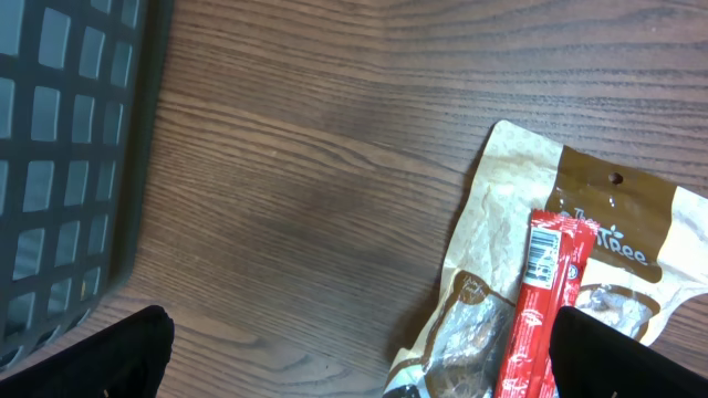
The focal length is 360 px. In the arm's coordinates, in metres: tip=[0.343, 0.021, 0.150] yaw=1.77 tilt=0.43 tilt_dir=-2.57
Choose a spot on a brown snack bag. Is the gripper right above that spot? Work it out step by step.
Brown snack bag: pixel (645, 275)
Spot straight below the gripper: (391, 236)
Error right in the picture ≈ 0.148 m
Error up in the picture ≈ -0.015 m
Picture right, in the arm's axes = (cos(yaw), sin(yaw)) = (cos(1.77), sin(1.77)) = (-0.198, 0.980)
Picture up, in the arm's axes = (-sin(yaw), cos(yaw)) = (-0.980, -0.198)
Move = error right · picture right + error up · picture up = 0.148 · (-0.198, 0.980) + (-0.015) · (-0.980, -0.198) = (-0.015, 0.148) m
New position = tip + move = (0.343, 0.021) + (-0.015, 0.148) = (0.328, 0.169) m
Length of the move = √((-0.015)² + 0.148²) = 0.149 m
Lined up (within 0.02 m)? 0.149 ≥ 0.02, so no
